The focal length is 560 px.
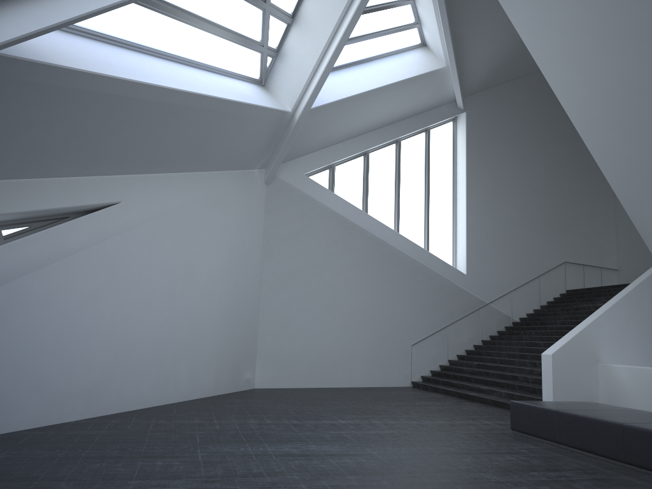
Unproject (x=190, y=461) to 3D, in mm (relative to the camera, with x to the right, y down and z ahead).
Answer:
(-1511, 2418, 6278)

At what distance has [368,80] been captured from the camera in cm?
1604

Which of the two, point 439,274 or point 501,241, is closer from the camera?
point 439,274

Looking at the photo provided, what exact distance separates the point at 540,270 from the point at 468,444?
47.9ft

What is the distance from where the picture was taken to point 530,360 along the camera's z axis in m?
15.4

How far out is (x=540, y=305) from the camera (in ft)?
68.9

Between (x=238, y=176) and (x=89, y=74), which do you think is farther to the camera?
(x=238, y=176)

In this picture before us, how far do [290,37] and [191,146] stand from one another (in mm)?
3879

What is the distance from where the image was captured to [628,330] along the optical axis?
13.3m

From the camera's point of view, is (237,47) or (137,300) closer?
(137,300)

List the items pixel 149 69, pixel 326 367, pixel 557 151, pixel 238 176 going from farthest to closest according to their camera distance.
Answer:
1. pixel 557 151
2. pixel 326 367
3. pixel 238 176
4. pixel 149 69

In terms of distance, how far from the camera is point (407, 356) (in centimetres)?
1762

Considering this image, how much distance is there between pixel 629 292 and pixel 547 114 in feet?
36.5

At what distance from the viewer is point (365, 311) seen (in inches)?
670

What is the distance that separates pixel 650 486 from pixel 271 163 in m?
11.6

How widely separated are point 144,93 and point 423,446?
6765mm

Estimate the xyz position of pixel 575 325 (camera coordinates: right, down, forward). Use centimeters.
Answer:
(748, 242, 1694)

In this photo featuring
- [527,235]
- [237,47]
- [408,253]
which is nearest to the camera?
[237,47]

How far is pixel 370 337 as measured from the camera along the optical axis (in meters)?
17.0

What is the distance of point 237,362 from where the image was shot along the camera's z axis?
14.1 meters

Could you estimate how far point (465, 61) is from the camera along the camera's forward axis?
18.0m

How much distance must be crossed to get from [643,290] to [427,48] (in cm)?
943

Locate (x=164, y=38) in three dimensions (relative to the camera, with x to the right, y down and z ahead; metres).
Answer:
(-2.89, -3.69, 10.12)
